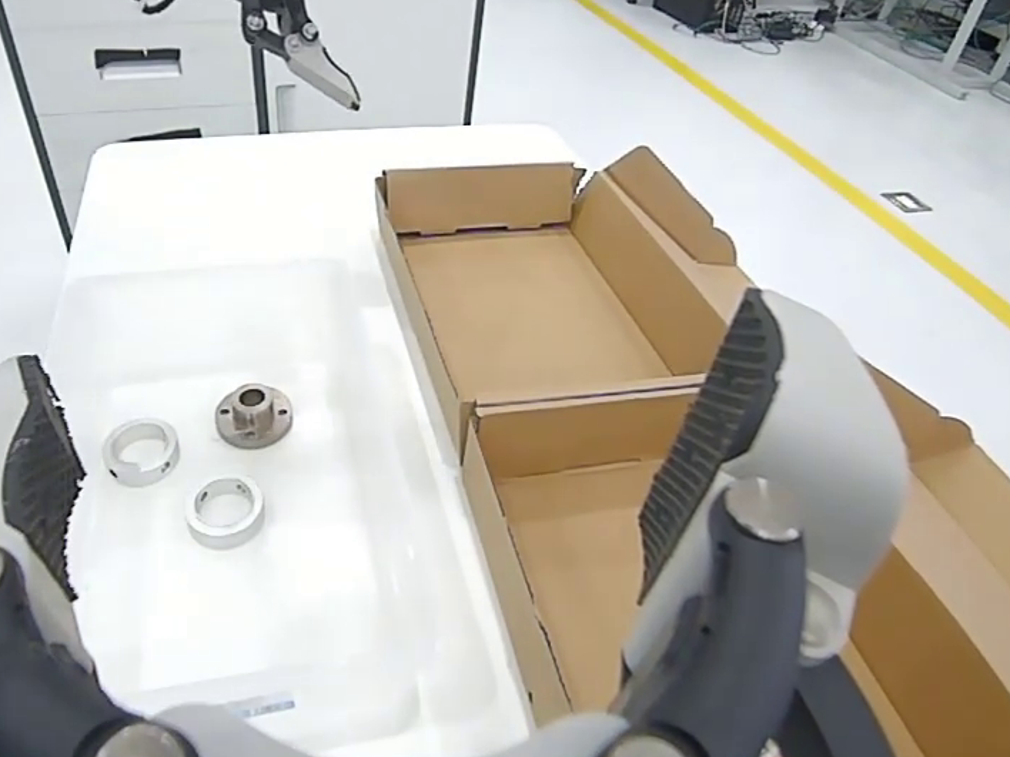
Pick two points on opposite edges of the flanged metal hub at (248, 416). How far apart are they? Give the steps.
Actual size ≈ 5.5 cm
Edges: (216, 416), (293, 416)
Size in pixels = 293 - 216 = 77 px
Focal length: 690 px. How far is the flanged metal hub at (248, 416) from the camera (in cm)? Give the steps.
Depth = focal length · actual size / size in pixels = 690 · 5.5 / 77 = 49.3 cm
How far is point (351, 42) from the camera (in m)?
1.121
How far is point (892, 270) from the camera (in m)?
1.935
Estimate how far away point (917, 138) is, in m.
2.646
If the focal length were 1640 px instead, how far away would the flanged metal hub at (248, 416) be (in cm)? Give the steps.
Depth = focal length · actual size / size in pixels = 1640 · 5.5 / 77 = 117.1 cm
